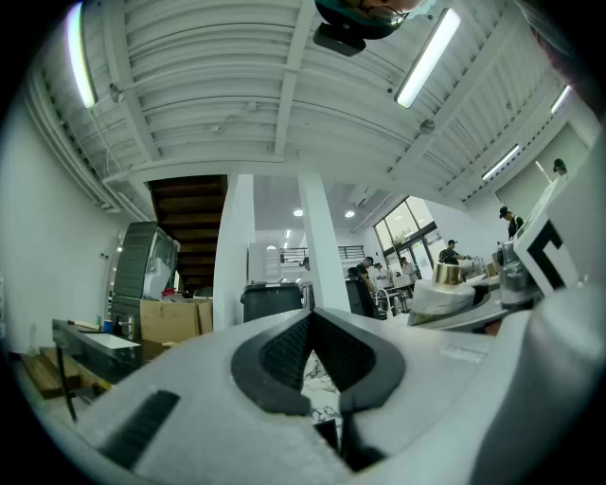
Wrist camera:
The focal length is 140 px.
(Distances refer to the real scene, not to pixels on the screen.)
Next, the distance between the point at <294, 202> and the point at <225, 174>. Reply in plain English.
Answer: The actual distance between the point at <294, 202> and the point at <225, 174> is close to 4.5 metres.
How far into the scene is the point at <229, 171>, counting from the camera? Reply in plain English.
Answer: Measured from the camera, the point at <229, 171> is 1.5 metres away.
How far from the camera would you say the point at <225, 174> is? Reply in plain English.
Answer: The range from the camera to the point at <225, 174> is 1.7 metres.
